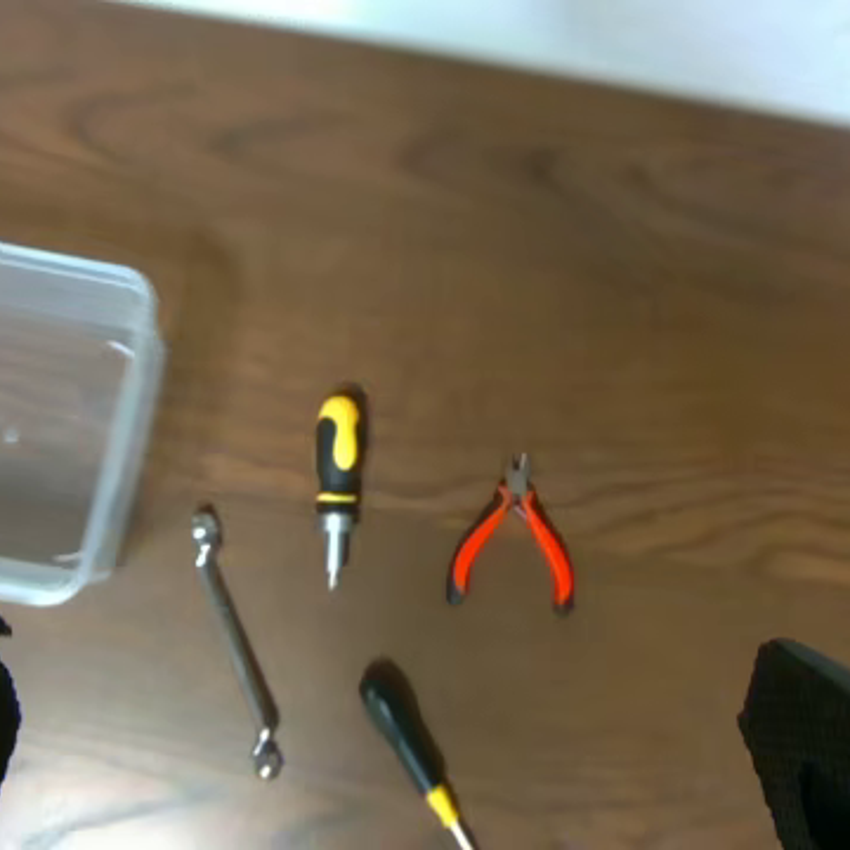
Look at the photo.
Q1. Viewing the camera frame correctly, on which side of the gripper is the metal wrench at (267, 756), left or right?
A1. left

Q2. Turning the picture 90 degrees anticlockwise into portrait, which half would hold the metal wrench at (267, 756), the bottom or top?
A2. bottom

